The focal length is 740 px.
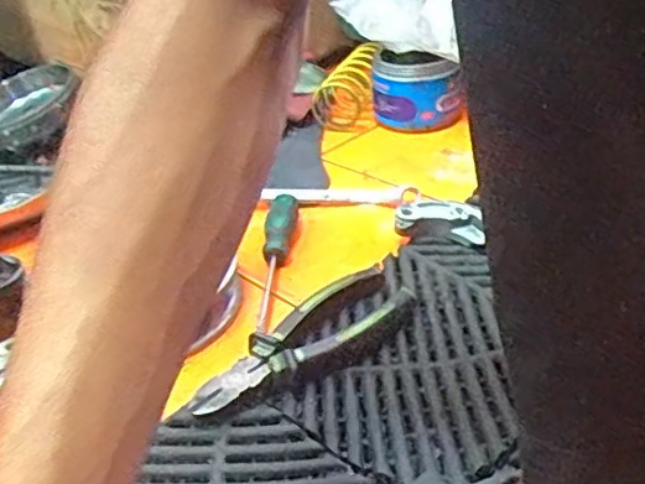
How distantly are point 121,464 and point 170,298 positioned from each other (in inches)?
2.17

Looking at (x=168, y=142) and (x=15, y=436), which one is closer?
(x=15, y=436)

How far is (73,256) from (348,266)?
685 mm

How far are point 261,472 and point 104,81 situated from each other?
10.64 inches

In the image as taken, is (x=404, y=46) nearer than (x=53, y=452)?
No

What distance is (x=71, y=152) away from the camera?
0.255 meters

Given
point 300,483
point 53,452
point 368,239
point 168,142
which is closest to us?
point 53,452

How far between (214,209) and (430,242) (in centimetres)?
37.1

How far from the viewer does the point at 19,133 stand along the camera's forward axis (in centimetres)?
79.4

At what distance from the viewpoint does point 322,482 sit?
0.436 meters

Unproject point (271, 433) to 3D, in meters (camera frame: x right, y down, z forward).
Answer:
(-0.032, 0.120, 0.464)

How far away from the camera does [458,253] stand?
0.610 metres

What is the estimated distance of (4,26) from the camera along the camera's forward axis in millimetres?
1038

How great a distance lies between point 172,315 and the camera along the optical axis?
252 millimetres

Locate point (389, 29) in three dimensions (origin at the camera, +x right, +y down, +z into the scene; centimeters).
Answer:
(7.0, -22.1, 76.6)

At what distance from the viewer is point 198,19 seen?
0.857 feet

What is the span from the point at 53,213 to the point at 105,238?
0.023 m

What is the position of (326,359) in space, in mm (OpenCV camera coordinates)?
(3, 81, 509)

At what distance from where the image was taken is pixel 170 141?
0.829 feet

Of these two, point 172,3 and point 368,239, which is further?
point 368,239

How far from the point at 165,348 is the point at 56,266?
4.5 cm

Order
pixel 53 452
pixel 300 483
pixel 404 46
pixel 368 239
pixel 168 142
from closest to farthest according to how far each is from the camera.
1. pixel 53 452
2. pixel 168 142
3. pixel 300 483
4. pixel 404 46
5. pixel 368 239

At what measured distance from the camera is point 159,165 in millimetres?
250
